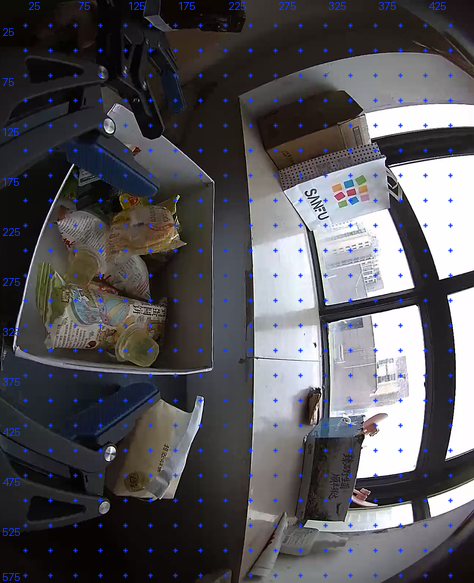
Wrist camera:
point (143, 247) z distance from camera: 0.229 metres.
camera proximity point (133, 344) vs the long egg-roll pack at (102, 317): The long egg-roll pack at (102, 317).
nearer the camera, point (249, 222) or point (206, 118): Point (249, 222).
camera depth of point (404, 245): 0.654 metres.
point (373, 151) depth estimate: 0.526 metres.
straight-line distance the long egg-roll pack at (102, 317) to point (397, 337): 0.876 metres.
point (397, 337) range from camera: 0.615 metres.
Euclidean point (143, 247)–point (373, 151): 0.787 metres.
